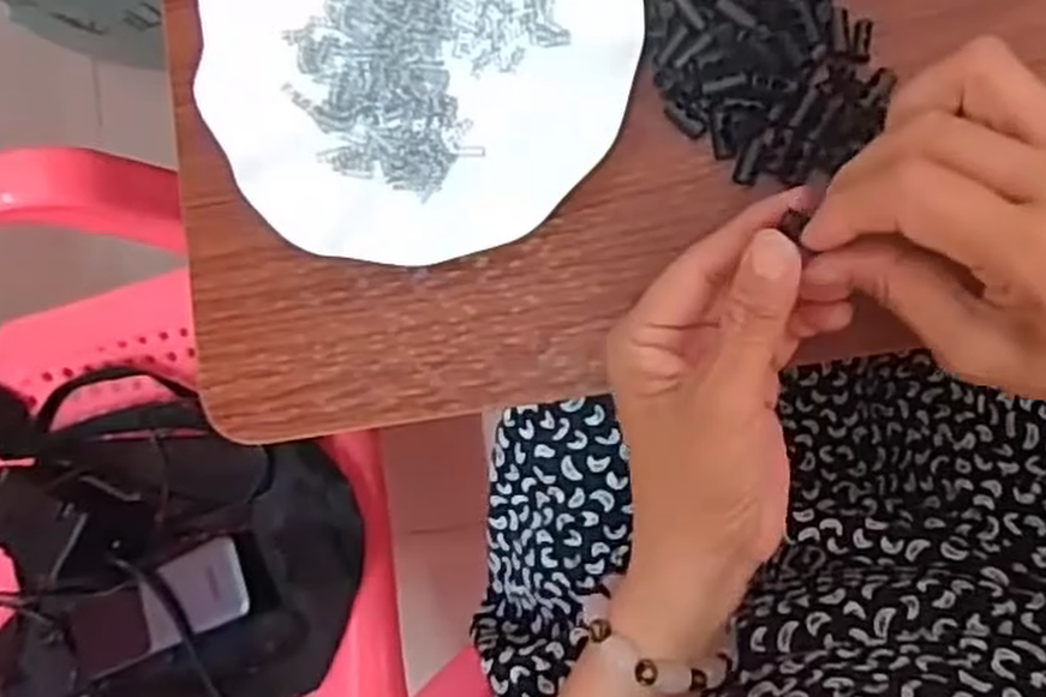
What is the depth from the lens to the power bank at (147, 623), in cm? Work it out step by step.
Edge pixels: (75, 647), (243, 572)
Actual size parallel to the image plane ~ 12.0 cm
Apparent size = sqrt((243 - 75)**2 + (647 - 572)**2) = 184 px
Focal length ~ 940 px
Distance from the camera = focal length * actual size / apparent size = 940 * 12.0 / 184 = 61.3 cm
